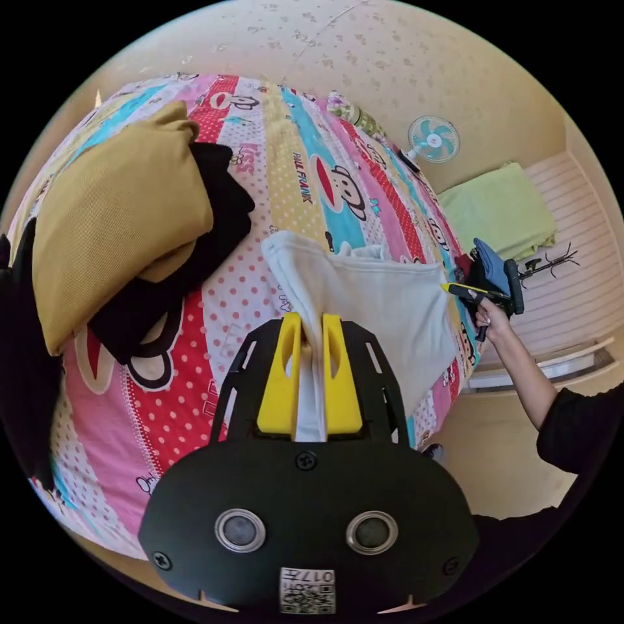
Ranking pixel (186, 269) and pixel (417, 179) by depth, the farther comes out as pixel (417, 179).
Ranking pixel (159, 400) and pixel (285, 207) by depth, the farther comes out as pixel (285, 207).
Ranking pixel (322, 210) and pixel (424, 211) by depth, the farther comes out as pixel (424, 211).
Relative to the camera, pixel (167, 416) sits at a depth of 15.8 centimeters.
